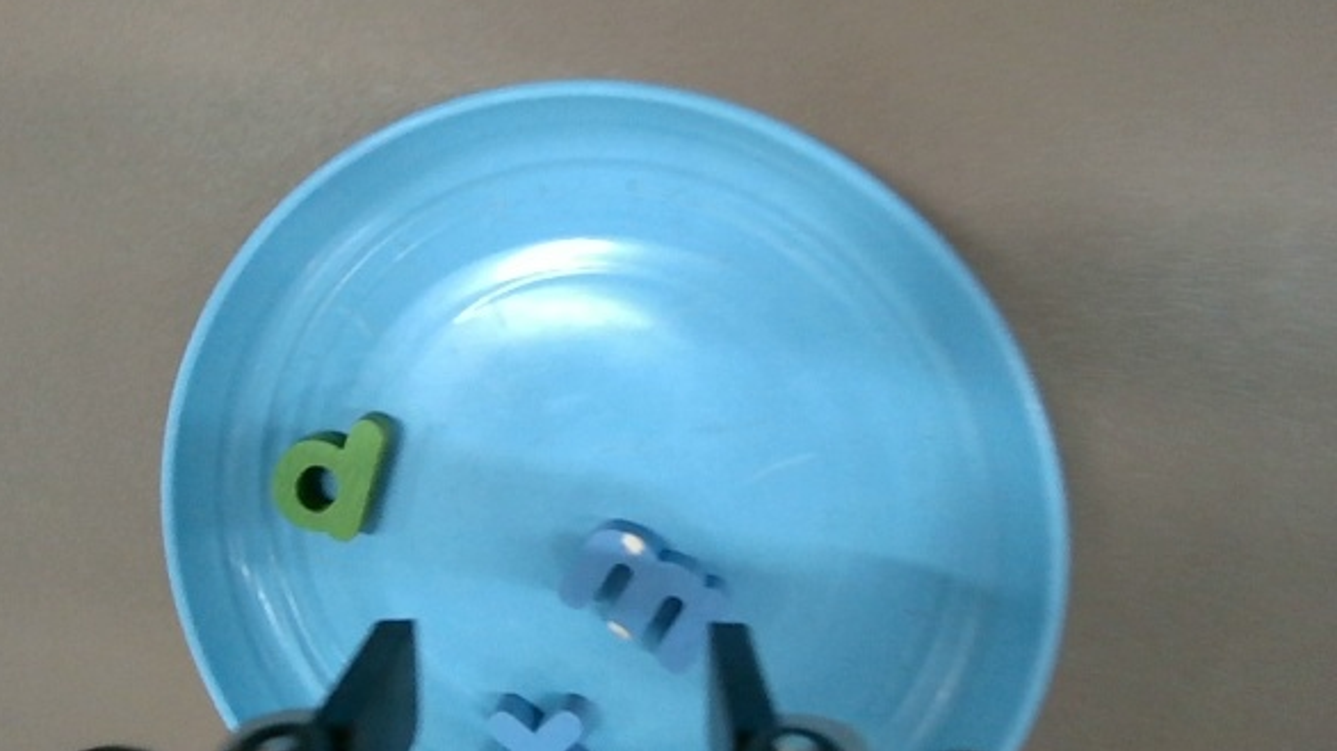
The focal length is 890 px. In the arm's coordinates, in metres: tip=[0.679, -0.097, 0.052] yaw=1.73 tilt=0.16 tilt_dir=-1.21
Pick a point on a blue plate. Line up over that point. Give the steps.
Blue plate: at (884, 263)
Spot straight below the gripper: (601, 603)
Offset right in the image ≈ 0.062 m
Offset up in the image ≈ 0.078 m
Image right, in the arm's axes = (cos(yaw), sin(yaw)) = (cos(1.73), sin(1.73)) = (-0.159, 0.987)
Image up, in the arm's axes = (-sin(yaw), cos(yaw)) = (-0.987, -0.159)
Move = offset right × image right + offset up × image up = 0.062 × (-0.159, 0.987) + 0.078 × (-0.987, -0.159) = (-0.087, 0.049) m
New position = tip + move = (0.679, -0.097) + (-0.087, 0.049) = (0.592, -0.048) m
Distance to move = √((-0.087)² + 0.049²) = 0.100 m
Lined up already (within 0.02 m)? 0.100 ≥ 0.02, so no
